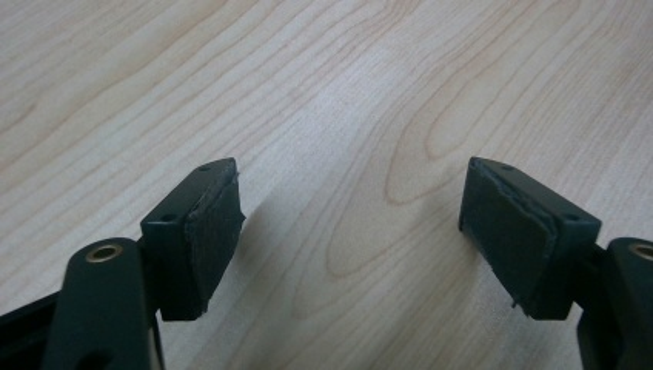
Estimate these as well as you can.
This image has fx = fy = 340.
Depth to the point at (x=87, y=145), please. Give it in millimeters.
120 mm

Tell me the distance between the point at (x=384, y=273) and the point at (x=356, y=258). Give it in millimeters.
10 mm

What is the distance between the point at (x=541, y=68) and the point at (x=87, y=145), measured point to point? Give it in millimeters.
174 mm

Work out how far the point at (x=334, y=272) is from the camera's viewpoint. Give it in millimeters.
103 mm

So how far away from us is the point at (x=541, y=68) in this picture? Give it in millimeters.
130 mm

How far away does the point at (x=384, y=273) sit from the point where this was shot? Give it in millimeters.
102 mm

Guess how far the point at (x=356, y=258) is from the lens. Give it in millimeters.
104 mm

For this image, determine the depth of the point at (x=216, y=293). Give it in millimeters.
102 mm

